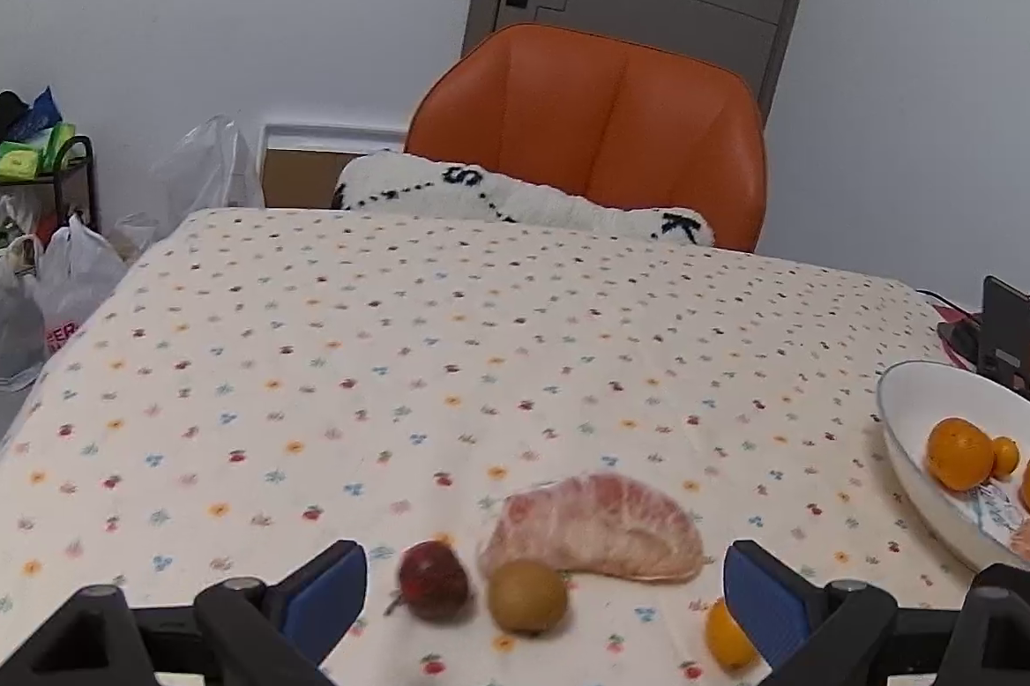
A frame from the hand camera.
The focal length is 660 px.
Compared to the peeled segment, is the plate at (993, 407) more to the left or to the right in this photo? Right
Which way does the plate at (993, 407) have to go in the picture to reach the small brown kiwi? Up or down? Down
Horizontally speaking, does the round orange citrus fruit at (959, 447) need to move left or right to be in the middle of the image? Left
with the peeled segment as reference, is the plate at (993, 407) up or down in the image Up
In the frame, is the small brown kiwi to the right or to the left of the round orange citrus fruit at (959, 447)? Left
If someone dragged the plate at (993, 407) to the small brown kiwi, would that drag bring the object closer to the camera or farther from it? Closer
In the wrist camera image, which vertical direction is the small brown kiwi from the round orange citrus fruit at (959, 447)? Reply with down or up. Down
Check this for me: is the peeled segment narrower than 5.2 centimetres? Yes
